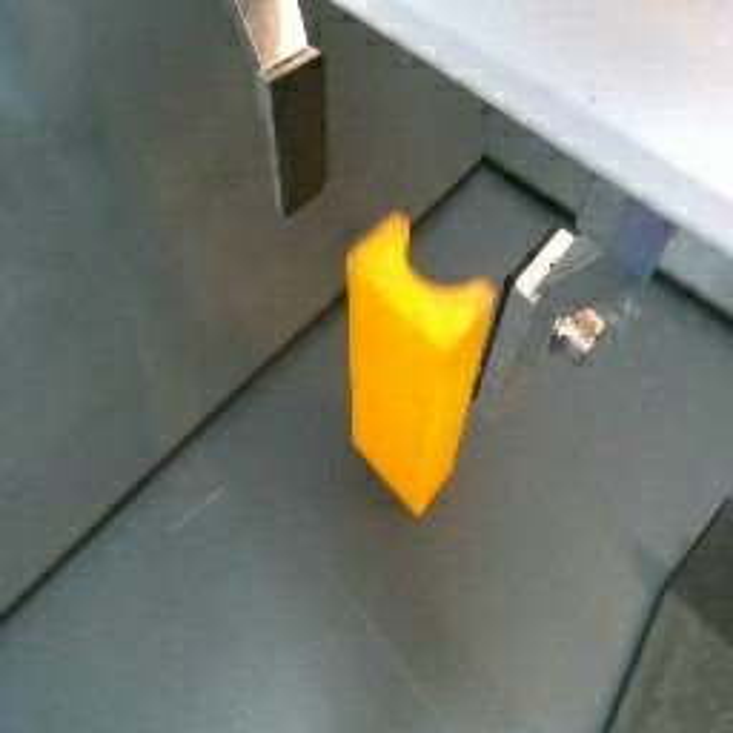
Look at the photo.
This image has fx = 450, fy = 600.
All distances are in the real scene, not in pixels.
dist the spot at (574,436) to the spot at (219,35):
25.3cm
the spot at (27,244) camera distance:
19.9cm
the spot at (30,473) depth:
20.2cm
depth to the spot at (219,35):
23.9cm
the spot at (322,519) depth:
22.5cm
